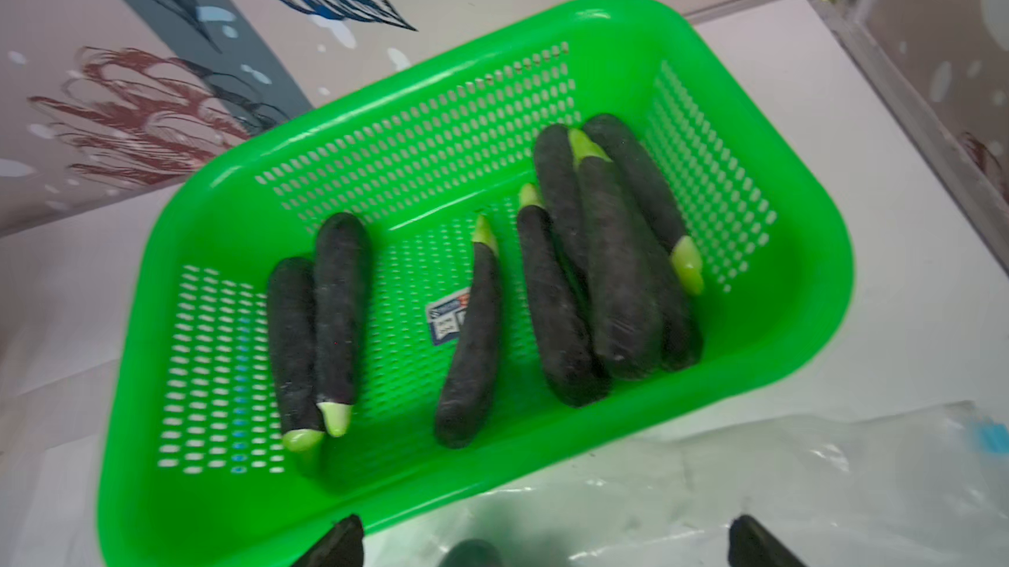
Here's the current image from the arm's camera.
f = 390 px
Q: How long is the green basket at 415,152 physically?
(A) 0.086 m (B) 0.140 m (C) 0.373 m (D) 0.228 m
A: (C) 0.373 m
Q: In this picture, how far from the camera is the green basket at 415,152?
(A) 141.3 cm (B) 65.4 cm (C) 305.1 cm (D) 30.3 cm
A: (D) 30.3 cm
